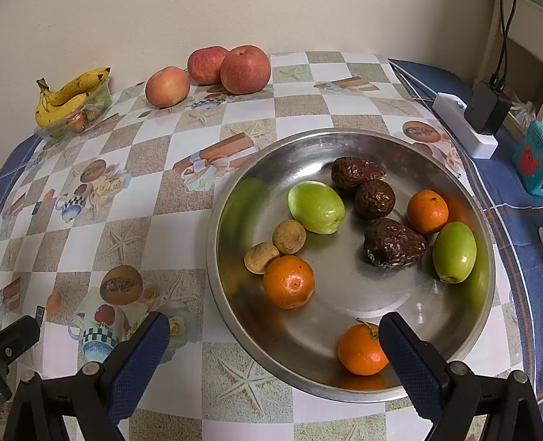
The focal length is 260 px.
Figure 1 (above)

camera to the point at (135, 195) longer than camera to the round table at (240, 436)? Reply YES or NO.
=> YES
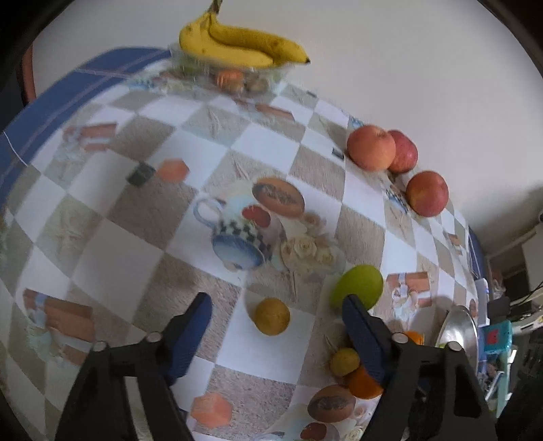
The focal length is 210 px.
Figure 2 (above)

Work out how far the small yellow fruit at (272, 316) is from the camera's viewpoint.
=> 133mm
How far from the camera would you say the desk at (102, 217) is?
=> 130mm
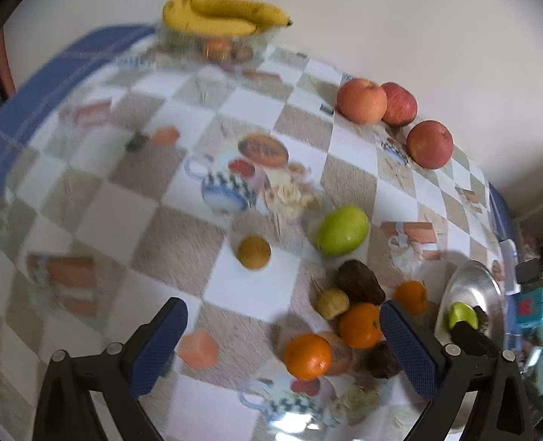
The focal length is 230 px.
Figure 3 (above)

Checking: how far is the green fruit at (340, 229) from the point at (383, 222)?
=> 85mm
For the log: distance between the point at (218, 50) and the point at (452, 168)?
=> 458mm
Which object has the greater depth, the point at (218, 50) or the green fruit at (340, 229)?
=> The point at (218, 50)
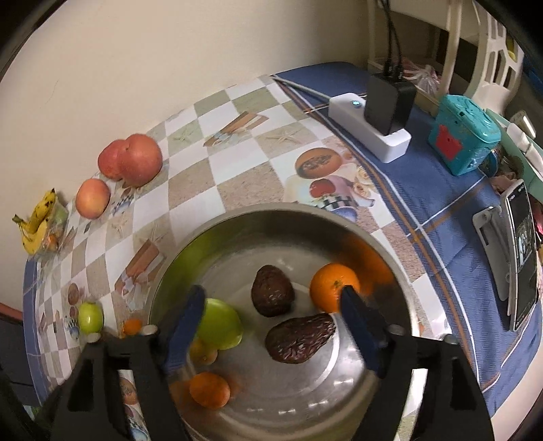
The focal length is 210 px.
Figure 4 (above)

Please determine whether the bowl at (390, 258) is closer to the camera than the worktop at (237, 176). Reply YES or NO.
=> YES
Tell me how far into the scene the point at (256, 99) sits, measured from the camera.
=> 296mm
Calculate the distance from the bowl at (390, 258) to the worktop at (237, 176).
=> 176mm
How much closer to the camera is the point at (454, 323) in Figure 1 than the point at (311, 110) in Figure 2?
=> 154mm
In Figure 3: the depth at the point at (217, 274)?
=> 174mm
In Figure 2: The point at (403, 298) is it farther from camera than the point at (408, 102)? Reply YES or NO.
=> NO
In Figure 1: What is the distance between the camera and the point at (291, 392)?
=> 148mm
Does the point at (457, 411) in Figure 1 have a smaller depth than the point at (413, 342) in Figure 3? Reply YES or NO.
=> YES
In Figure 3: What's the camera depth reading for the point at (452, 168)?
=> 342mm
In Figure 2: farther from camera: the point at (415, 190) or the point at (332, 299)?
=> The point at (415, 190)
